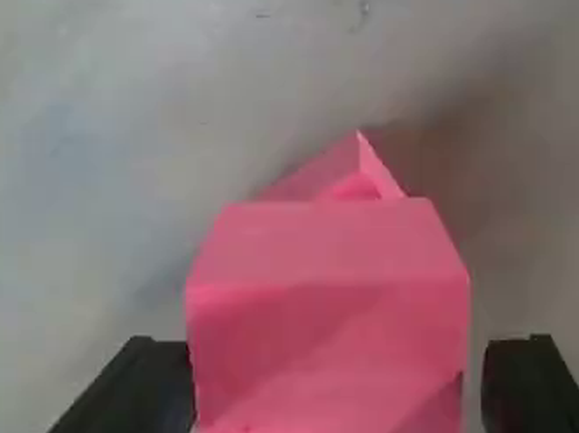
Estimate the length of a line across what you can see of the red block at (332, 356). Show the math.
Real span ≈ 5.7 cm
Edge pixels: (194, 366), (465, 348)
Span in the image = √((465 − 194)² + (366 − 348)²) = 272 px
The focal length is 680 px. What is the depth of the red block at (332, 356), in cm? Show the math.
Depth = focal length × real span / span in the image = 680 × 5.7 / 272 = 14.2 cm
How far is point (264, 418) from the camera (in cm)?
14.4
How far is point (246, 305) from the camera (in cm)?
13.8
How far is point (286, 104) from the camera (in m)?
0.26
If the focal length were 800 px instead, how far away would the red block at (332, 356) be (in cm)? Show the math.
Depth = focal length × real span / span in the image = 800 × 5.7 / 272 = 16.8 cm
